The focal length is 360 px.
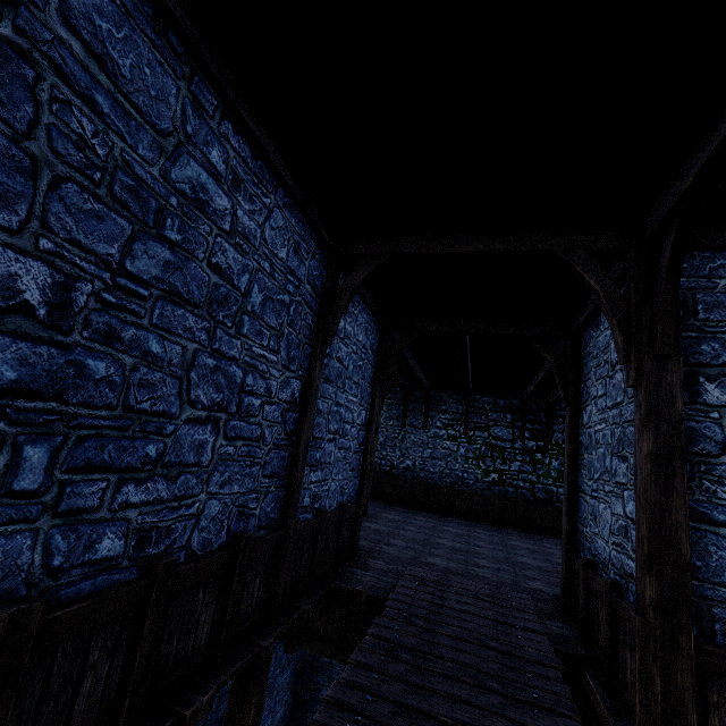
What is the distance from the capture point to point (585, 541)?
223 inches

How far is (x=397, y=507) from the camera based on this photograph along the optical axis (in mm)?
14117

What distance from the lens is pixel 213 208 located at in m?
3.03

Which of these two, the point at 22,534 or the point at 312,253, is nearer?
the point at 22,534

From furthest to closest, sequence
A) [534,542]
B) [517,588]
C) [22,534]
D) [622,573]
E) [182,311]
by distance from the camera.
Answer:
[534,542], [517,588], [622,573], [182,311], [22,534]

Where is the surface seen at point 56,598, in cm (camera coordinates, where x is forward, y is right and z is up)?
(209, -177, -136)

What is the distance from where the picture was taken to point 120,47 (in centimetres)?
221

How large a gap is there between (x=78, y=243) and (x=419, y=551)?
8490 millimetres

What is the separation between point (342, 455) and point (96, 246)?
4963mm

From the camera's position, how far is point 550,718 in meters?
3.04

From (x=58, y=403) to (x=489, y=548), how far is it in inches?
406

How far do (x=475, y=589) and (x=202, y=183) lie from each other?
664 cm

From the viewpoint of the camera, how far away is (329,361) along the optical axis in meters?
5.55

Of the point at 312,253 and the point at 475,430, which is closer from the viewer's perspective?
the point at 312,253

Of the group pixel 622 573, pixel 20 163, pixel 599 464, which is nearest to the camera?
pixel 20 163

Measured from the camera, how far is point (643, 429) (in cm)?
359

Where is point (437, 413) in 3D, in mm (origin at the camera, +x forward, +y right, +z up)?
(15953, 3265, -2218)

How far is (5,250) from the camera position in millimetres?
1756

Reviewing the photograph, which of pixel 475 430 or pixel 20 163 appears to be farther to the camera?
pixel 475 430

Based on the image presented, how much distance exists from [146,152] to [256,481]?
310 cm

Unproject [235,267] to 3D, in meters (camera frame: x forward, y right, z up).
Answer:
(3.34, -1.18, 0.88)

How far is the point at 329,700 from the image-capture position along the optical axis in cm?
287

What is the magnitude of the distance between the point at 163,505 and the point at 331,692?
2042mm
